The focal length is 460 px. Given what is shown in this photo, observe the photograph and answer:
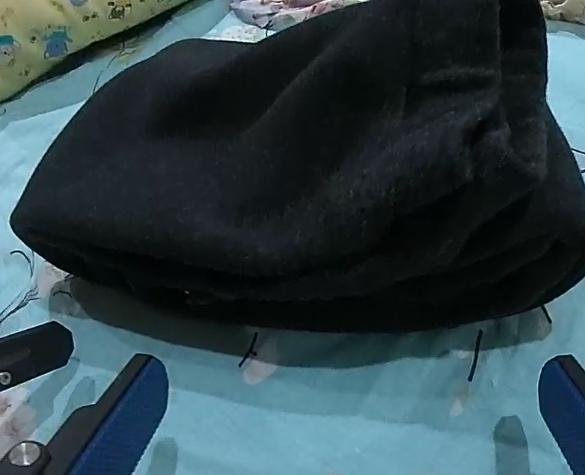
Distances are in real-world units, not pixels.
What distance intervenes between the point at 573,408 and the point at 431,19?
123mm

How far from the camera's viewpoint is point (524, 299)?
13.1cm

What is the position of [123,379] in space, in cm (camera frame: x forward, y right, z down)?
(10.2, -4.2, 3.4)

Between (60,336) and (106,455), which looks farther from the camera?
(60,336)

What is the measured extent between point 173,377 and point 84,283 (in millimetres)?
88

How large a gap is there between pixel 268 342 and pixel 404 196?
84mm

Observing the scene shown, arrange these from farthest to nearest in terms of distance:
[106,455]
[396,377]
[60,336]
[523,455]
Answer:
1. [60,336]
2. [396,377]
3. [523,455]
4. [106,455]

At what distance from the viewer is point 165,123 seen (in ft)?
0.641

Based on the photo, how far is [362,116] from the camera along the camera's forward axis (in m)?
0.147

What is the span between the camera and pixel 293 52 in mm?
171

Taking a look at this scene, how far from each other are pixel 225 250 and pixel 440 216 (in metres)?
0.067

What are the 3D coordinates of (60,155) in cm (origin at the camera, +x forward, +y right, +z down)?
(19.7, -11.1, -3.7)

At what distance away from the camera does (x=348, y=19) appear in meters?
0.156

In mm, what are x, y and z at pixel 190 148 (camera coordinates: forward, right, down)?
(184, -43, -36)

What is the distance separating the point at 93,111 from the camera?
0.210m

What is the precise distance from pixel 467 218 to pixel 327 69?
0.075m

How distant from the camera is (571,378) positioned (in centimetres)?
8.9

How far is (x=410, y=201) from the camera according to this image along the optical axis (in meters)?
0.112

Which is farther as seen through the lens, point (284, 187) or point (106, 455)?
point (284, 187)

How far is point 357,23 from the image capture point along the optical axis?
14.8cm

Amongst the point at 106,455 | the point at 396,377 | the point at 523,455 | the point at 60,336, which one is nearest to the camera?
the point at 106,455

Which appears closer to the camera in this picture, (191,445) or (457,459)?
(457,459)

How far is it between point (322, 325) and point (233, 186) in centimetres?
5.9
